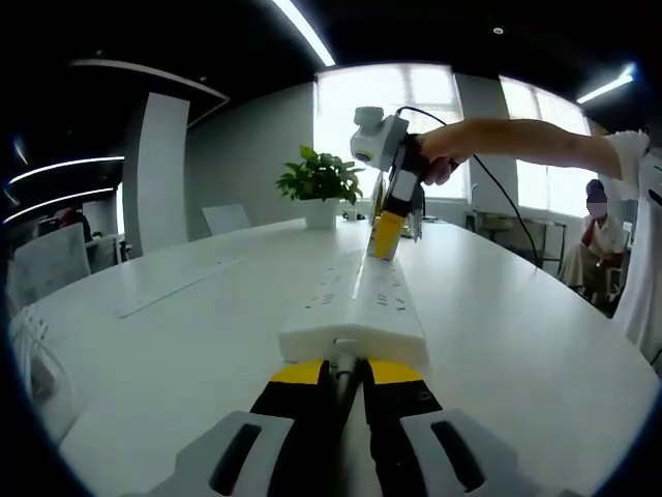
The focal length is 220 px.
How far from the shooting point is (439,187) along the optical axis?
2.288m

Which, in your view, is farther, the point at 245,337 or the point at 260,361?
the point at 245,337

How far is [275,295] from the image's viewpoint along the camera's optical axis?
23.7 centimetres

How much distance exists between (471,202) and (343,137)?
1686 mm

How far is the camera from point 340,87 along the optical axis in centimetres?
215.1

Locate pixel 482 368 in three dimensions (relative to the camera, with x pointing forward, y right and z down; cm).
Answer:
(10.5, 9.2, 7.1)

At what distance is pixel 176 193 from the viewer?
7.116 ft

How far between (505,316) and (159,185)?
3.057 metres

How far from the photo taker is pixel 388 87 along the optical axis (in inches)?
79.86

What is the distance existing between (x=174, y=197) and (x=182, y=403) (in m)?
3.024

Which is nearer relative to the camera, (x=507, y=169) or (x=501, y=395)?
(x=501, y=395)

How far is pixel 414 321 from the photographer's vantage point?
0.119 metres

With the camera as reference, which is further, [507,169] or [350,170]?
[507,169]

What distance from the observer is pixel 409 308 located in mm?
135

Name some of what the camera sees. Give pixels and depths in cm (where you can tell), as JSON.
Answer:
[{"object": "white table", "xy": [186, 342], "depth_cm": 13.8}, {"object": "person", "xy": [598, 233]}, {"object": "potted plant", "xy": [321, 178], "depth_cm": 90.4}, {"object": "white power strip", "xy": [357, 304], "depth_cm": 13.0}]

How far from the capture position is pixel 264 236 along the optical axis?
2.463 ft

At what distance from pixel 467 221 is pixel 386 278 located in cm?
254.2

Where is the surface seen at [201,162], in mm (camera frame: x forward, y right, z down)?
(2713, -2177, -1503)
